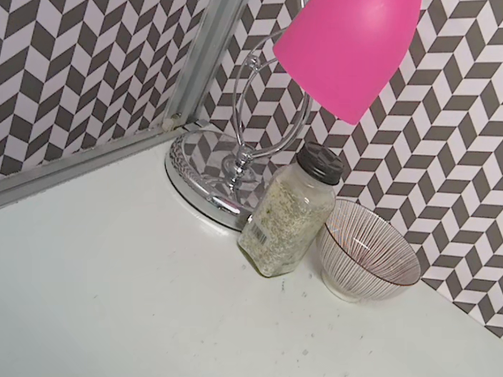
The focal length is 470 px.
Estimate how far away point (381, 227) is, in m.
0.52
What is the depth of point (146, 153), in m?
0.49
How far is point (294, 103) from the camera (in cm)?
61.2
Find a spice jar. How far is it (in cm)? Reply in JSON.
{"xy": [292, 210], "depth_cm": 40.8}
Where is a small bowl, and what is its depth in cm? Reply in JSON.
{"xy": [369, 282], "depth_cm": 43.1}
